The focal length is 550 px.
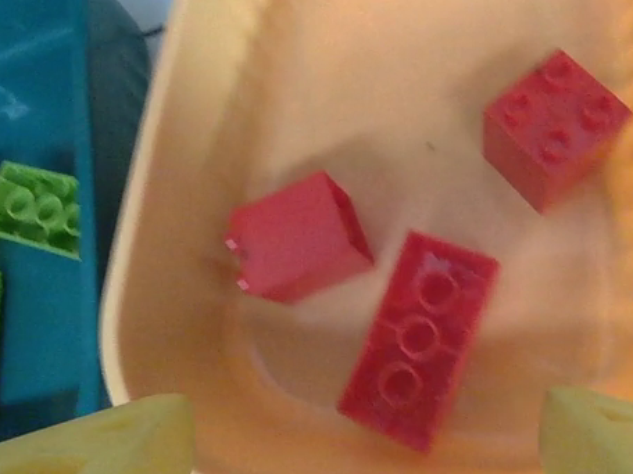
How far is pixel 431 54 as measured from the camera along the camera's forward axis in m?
0.22

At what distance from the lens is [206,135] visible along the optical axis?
0.20 metres

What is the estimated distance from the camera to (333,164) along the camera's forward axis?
0.22 metres

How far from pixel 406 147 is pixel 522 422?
0.353ft

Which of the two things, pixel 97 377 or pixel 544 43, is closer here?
pixel 97 377

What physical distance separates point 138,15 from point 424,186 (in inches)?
6.94

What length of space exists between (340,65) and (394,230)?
0.08 meters

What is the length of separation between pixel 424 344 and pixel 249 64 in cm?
12.9

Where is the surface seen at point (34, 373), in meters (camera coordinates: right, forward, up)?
(-0.120, 0.242, -0.058)

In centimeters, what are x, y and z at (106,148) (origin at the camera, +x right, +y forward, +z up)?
(-7.2, 19.1, 3.0)

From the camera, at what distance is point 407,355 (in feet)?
0.57

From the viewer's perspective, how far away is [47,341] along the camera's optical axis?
24.4cm

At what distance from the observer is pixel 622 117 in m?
0.15

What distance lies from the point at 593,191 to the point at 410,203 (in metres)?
0.07

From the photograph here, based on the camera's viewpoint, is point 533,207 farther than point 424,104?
No

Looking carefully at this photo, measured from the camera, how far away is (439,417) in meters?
0.17

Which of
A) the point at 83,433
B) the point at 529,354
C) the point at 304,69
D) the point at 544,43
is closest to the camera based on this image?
the point at 83,433

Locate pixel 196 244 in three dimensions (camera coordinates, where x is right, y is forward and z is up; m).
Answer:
(-0.042, 0.195, -0.003)

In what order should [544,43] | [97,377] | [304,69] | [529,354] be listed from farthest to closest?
[304,69]
[544,43]
[529,354]
[97,377]

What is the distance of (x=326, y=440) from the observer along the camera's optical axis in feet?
0.61

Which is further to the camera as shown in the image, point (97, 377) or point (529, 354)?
point (529, 354)

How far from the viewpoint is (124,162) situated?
0.20 metres

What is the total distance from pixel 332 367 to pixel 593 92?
127 mm
